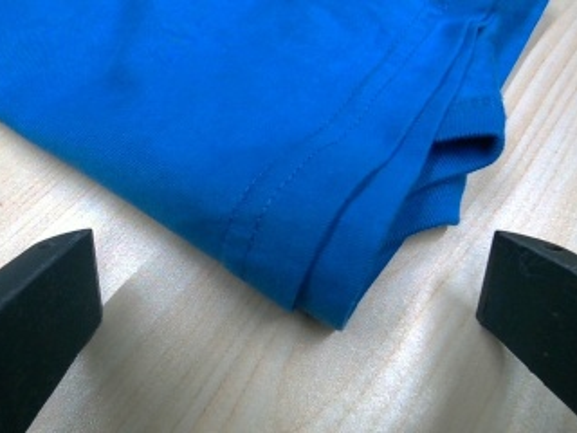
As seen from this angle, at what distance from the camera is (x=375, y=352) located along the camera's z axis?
3.73 inches

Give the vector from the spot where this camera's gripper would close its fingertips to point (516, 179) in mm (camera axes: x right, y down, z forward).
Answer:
(68, -18, 8)

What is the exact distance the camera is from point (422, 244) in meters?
0.109

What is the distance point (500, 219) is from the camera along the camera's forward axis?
0.115m

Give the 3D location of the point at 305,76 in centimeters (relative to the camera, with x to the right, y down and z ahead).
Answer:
(0.5, -4.0, 11.2)

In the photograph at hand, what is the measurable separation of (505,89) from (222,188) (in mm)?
110

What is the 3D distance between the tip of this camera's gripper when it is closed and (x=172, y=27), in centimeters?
7.8

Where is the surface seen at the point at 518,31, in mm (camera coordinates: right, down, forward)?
(82, -67, 147)

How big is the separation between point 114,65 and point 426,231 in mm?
101

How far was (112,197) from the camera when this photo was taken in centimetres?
10.7

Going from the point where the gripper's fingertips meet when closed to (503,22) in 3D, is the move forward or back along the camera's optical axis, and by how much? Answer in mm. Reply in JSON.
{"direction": "forward", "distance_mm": 33}

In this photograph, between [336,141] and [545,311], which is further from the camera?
[336,141]

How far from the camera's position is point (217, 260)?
0.101 metres

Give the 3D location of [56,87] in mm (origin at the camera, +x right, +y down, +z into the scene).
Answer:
(-65, -36, 103)

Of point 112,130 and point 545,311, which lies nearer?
point 545,311

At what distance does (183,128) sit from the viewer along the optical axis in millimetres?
96

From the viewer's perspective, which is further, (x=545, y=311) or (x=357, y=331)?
(x=357, y=331)

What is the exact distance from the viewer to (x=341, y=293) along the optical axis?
0.085 m

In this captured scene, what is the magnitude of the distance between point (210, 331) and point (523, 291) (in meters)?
0.067

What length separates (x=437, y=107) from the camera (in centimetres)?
10.7

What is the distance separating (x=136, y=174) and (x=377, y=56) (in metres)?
0.079

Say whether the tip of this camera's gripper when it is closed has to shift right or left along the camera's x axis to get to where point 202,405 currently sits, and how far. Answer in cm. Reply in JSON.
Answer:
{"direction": "left", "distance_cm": 1.9}

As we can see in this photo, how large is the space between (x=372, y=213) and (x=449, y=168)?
0.032 m

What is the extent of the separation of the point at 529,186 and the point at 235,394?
101 mm

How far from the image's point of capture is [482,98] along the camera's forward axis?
0.358 feet
